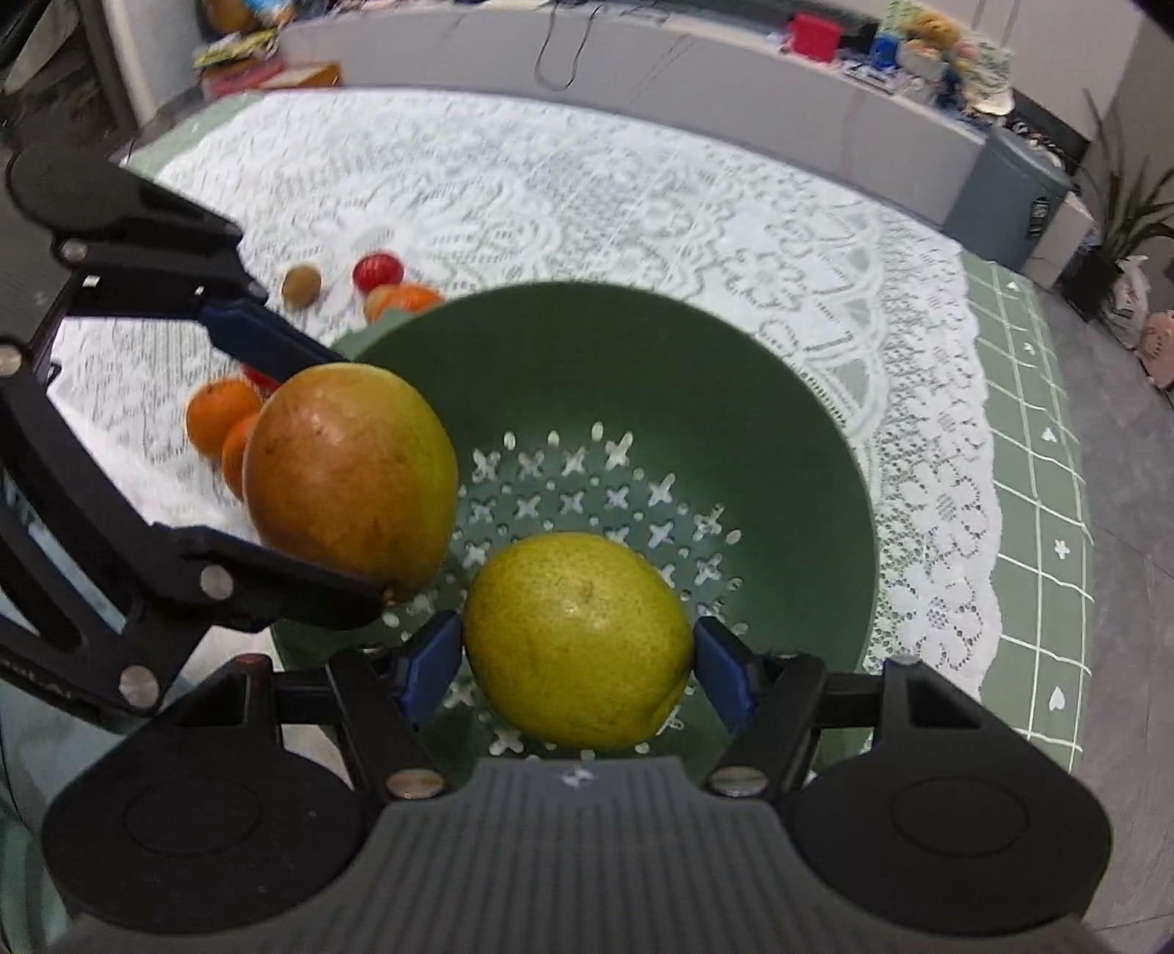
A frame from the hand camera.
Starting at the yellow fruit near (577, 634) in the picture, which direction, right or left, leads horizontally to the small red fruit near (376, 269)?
Left
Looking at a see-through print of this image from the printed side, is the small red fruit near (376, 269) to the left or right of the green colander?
Left
